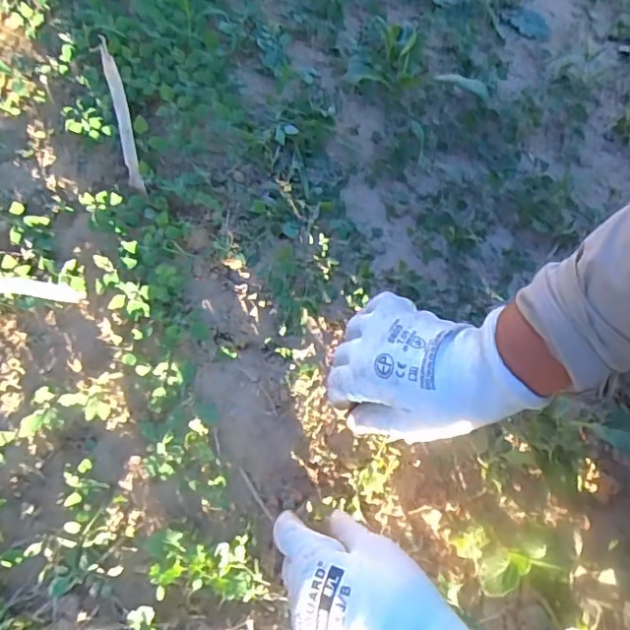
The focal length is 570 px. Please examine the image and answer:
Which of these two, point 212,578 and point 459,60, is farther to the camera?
point 459,60

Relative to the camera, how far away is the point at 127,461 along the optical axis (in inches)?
18.28

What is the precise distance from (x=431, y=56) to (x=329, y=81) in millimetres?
110

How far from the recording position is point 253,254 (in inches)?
20.57

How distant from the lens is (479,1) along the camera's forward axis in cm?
60.3

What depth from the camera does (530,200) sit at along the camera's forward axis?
522mm

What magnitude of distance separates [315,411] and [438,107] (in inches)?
12.90

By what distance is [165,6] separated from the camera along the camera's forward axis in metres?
0.592

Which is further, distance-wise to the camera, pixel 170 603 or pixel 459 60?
pixel 459 60

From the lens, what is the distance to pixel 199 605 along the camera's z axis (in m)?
0.422

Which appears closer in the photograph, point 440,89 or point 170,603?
point 170,603

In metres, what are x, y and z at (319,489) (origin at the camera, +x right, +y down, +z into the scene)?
(0.004, 0.137, 0.446)

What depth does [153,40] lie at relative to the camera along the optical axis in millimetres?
581

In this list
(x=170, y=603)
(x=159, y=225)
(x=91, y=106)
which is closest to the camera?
(x=170, y=603)

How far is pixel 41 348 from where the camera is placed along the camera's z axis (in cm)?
50.5

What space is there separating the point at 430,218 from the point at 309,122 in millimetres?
147

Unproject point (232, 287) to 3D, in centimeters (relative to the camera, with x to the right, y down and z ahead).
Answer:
(-7.4, -2.4, 51.5)

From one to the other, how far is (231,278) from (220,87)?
196 millimetres

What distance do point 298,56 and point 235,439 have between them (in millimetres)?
400

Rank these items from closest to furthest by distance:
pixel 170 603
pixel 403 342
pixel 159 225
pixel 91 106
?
pixel 403 342, pixel 170 603, pixel 159 225, pixel 91 106

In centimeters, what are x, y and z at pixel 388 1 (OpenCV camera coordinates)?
(8.1, -34.6, 63.3)

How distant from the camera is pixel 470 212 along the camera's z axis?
0.531 m

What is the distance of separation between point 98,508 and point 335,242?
29.4 centimetres
